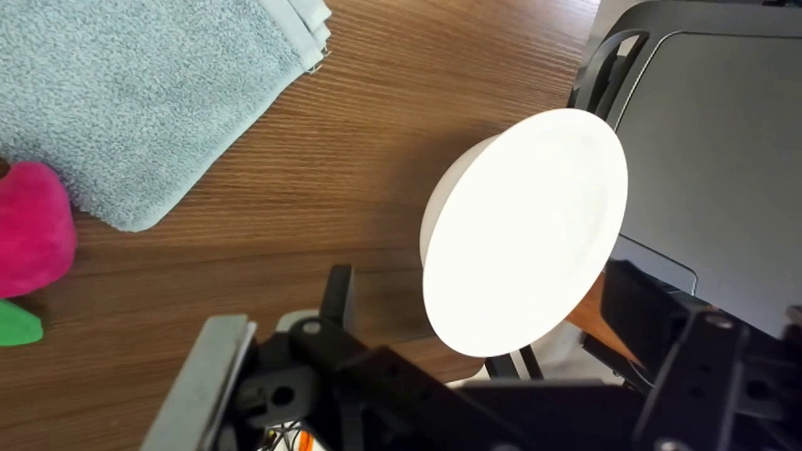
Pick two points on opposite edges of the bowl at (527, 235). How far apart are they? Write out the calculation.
Actual size ≈ 19.7 cm
Edge pixels: (435, 333), (604, 122)
Size in the image = √((604 - 435)² + (333 - 122)²) = 270 px
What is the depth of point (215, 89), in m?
0.250
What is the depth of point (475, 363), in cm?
50.3
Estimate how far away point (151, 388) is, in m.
0.322
